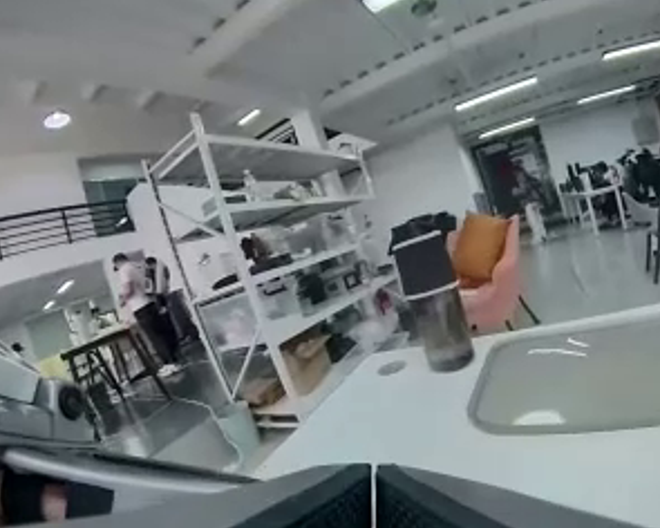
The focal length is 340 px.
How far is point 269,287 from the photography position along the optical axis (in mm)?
2128

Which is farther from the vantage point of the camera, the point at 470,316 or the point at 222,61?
the point at 222,61

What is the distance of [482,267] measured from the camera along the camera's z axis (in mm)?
2403

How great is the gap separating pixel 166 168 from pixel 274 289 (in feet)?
3.583

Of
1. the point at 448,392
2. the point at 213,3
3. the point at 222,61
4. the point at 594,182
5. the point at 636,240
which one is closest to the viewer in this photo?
the point at 448,392

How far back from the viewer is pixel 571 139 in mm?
4654

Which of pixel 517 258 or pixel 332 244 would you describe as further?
pixel 332 244

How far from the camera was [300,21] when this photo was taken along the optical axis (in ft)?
8.675

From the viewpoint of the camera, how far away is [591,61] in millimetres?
3846

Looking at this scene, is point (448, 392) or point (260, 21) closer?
point (448, 392)

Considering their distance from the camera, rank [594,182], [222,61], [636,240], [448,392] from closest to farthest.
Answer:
[448,392]
[222,61]
[636,240]
[594,182]

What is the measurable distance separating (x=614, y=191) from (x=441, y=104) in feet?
10.492

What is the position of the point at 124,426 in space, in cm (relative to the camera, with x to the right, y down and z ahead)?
(-178.4, 132.2, 251.4)

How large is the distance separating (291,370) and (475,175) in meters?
4.481

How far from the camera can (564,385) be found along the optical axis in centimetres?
35.0

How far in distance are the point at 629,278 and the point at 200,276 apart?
11.740 feet

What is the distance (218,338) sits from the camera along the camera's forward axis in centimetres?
229.0

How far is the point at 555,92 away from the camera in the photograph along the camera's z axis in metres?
4.569

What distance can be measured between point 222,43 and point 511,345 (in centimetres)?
290.5

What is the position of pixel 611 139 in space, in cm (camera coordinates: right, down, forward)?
(448.7, -216.1, 429.8)

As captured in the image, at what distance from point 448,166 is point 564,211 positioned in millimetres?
2063

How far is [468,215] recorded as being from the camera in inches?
102.73

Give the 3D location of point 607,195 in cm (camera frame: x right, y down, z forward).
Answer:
(456.1, -125.7, 454.1)
